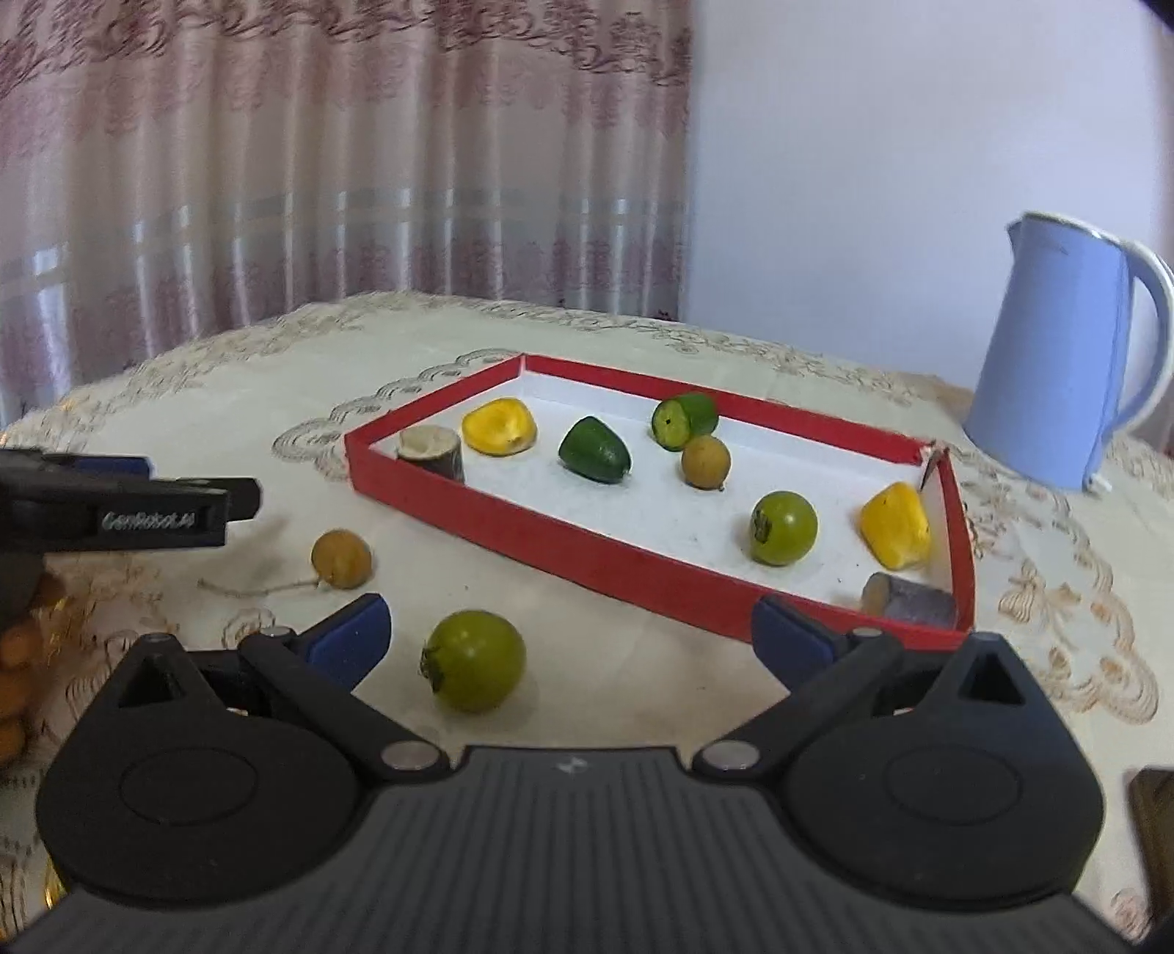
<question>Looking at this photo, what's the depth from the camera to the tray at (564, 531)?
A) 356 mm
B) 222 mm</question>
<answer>B)</answer>
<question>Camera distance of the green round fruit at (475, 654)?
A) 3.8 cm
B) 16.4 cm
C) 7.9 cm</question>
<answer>B)</answer>
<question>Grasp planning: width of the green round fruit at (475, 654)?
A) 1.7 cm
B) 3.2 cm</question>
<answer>B)</answer>
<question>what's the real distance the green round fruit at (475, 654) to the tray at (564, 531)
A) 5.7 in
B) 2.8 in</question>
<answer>B)</answer>
